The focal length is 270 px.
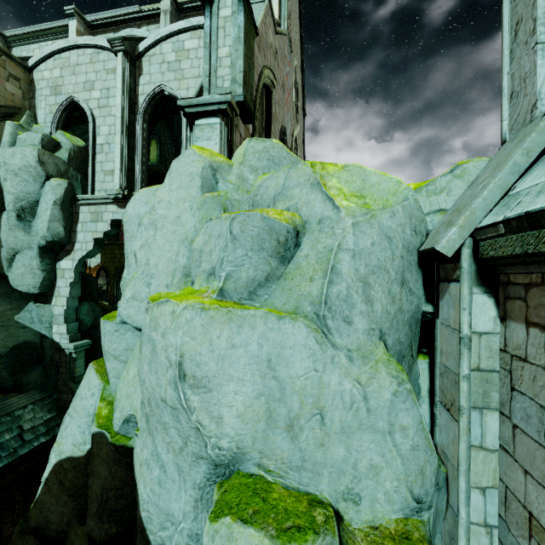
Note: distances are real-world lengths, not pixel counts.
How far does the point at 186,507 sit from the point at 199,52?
1451cm

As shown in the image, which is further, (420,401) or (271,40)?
(271,40)

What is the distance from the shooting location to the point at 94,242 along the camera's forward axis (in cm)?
1191

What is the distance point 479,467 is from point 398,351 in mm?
1317

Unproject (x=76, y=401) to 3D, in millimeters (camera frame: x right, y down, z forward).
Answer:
(-4094, 2691, 5684)

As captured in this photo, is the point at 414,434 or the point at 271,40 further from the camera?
the point at 271,40

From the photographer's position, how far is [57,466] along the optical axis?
550cm

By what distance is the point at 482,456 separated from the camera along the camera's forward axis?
2.82m

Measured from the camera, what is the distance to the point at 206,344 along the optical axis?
2729 millimetres

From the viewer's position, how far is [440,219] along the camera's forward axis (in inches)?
144

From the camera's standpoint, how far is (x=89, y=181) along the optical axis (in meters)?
12.1

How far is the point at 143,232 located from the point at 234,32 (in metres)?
4.83

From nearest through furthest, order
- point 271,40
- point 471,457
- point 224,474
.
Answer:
point 224,474
point 471,457
point 271,40

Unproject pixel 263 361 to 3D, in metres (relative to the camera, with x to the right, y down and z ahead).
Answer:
(-0.09, 0.91, 2.79)

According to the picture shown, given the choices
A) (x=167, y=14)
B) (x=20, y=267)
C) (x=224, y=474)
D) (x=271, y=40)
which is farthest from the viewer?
(x=167, y=14)

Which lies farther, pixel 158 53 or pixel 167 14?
pixel 167 14

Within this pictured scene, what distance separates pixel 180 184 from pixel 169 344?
11.3 feet

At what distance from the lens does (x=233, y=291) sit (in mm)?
3305

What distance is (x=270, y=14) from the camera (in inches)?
382

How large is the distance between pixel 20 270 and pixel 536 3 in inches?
638

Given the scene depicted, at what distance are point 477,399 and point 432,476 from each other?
96 centimetres

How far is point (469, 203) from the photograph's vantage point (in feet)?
9.47

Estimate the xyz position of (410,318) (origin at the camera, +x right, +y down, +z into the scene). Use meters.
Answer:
(1.72, 0.57, 3.40)
